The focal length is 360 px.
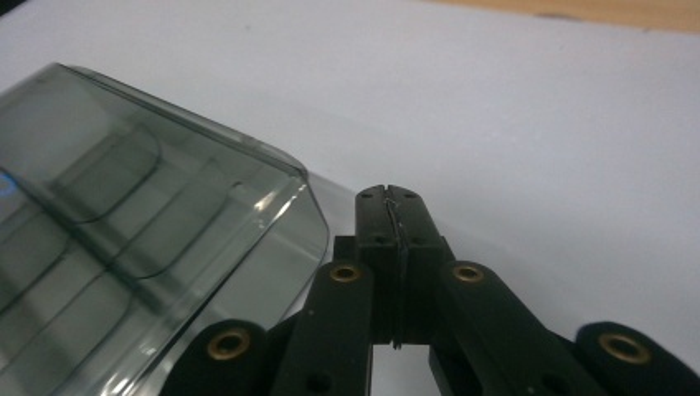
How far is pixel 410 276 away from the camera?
0.258 feet

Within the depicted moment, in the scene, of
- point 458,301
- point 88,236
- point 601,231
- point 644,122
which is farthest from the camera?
point 88,236

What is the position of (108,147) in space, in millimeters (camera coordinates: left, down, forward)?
(149, -31, 220)

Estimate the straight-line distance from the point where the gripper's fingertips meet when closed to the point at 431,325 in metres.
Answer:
0.041

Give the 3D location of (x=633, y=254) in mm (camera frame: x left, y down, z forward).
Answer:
(-100, 20, 125)

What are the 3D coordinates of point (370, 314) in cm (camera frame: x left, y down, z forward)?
(-0.4, 2.0, 6.1)

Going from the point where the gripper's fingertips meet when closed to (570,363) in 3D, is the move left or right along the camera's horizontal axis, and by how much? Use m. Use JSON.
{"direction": "right", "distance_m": 0.022}

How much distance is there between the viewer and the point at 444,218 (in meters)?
0.149

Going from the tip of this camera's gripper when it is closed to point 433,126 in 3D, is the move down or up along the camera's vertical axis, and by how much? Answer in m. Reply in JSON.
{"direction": "up", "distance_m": 0.042}

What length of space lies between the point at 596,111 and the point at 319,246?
0.140 meters

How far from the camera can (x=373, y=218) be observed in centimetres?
9.0

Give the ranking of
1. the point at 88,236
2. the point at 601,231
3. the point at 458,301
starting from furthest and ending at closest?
the point at 88,236, the point at 601,231, the point at 458,301

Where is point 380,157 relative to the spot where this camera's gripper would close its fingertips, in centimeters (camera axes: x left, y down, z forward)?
(-0.6, -2.6, 6.2)

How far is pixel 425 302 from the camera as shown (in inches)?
3.12

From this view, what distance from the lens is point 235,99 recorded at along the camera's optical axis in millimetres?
226

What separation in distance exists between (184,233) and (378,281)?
0.400 feet

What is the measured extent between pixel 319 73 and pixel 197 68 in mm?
98

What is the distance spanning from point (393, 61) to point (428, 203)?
0.103 metres

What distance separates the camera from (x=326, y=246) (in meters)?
0.151

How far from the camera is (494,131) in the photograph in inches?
6.68

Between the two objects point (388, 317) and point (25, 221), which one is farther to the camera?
point (25, 221)

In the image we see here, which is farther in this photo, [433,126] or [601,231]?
[433,126]

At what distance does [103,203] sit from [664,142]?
26.8 centimetres

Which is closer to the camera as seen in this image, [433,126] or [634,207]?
[634,207]

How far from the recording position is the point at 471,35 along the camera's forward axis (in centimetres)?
21.3

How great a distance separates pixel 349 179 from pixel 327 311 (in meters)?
0.113

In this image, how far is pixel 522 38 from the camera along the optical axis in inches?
7.96
